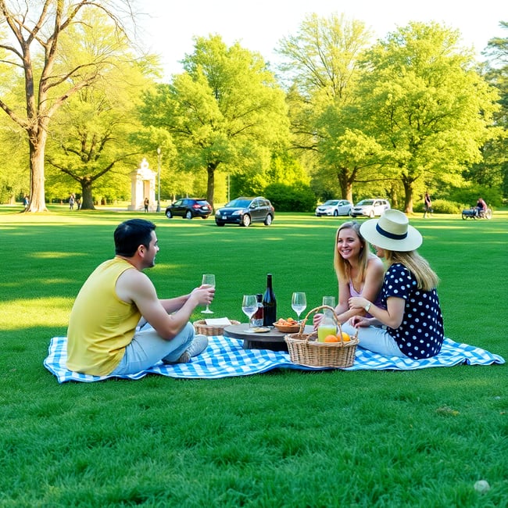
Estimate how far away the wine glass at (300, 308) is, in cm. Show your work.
Endpoints: (298, 292), (298, 321)
Real span ≈ 28.9 cm
Apparent span = 321 - 292 = 29 px
Focal length ≈ 690 px
Distance = focal length * real span / apparent span = 690 * 28.9 / 29 = 687.6 cm
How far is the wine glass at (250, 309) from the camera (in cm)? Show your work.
Endpoints: (250, 294), (250, 327)
Real span ≈ 32.2 cm
Apparent span = 327 - 294 = 33 px
Distance = focal length * real span / apparent span = 690 * 32.2 / 33 = 673.3 cm
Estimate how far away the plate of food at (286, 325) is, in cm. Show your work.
Endpoints: (273, 324), (300, 324)
Real span ≈ 26.3 cm
Apparent span = 300 - 273 = 27 px
Distance = focal length * real span / apparent span = 690 * 26.3 / 27 = 672.1 cm
